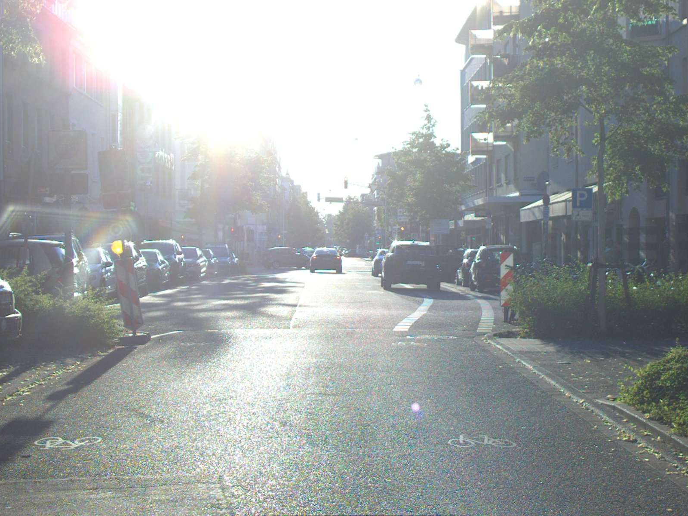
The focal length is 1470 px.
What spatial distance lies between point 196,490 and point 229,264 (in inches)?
2804

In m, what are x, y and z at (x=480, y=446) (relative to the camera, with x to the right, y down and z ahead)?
(1.01, 1.39, 10.95)

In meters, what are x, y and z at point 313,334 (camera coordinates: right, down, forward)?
(-0.48, 1.19, 22.96)

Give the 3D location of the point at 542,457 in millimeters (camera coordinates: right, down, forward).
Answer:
(1402, 1396, 10378)

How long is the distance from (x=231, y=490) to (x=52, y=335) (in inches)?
482

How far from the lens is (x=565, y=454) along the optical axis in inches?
413

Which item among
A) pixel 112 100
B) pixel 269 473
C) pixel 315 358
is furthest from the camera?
pixel 112 100

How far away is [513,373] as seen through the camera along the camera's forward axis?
16.9m

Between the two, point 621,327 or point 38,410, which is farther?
point 621,327

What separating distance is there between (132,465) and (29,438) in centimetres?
181

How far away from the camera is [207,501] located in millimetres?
8566

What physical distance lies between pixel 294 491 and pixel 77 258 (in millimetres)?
13787

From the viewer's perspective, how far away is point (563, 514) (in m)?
8.25

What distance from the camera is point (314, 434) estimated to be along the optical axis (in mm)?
11529

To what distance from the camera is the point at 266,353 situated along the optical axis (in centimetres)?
1942

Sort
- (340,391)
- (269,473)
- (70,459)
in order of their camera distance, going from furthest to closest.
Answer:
(340,391), (70,459), (269,473)

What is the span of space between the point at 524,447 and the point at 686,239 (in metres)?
31.6

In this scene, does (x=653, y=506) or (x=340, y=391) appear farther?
(x=340, y=391)

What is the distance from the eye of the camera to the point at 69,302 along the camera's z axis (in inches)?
837

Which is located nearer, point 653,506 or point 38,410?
point 653,506

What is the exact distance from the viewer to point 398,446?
1088 cm

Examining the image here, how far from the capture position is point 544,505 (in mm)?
8584

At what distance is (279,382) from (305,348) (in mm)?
4601
